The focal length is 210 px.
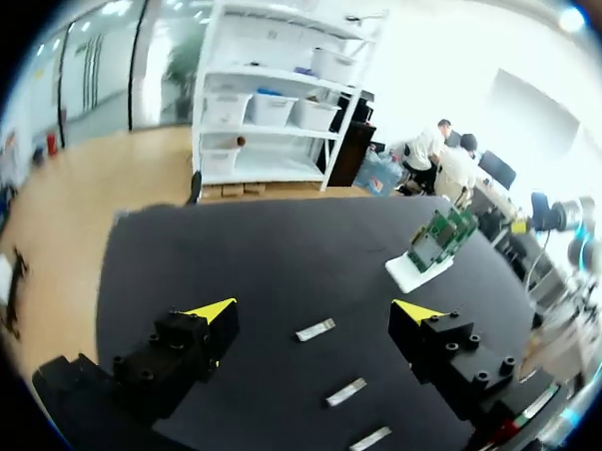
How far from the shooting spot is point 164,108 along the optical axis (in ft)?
7.108

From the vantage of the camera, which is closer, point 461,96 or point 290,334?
point 290,334

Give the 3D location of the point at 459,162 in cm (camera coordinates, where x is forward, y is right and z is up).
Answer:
(165.5, 163.9, 66.9)

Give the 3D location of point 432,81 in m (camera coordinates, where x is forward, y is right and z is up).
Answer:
(1.909, 1.736, 1.963)

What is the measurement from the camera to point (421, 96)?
2069 millimetres

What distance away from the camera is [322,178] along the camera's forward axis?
1.885 m

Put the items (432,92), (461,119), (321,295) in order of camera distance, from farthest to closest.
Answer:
(461,119) → (432,92) → (321,295)

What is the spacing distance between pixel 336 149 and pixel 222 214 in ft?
4.973

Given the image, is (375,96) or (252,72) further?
(375,96)

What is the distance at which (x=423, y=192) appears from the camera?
2.372 metres

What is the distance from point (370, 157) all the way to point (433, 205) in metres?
1.539

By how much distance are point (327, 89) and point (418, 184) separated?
169.2 cm

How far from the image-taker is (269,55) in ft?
4.195

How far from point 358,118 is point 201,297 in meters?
1.987

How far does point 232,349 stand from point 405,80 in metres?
2.885

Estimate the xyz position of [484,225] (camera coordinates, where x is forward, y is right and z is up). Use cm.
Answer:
(183.4, 222.7, -0.4)

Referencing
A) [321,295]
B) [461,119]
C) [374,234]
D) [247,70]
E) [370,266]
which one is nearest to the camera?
[321,295]

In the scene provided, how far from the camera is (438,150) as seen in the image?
207.7cm

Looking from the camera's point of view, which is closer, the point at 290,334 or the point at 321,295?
the point at 290,334

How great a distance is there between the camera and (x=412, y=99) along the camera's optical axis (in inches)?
82.13

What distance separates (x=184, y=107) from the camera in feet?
7.510

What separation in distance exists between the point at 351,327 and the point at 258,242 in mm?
215

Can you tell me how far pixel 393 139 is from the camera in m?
2.472
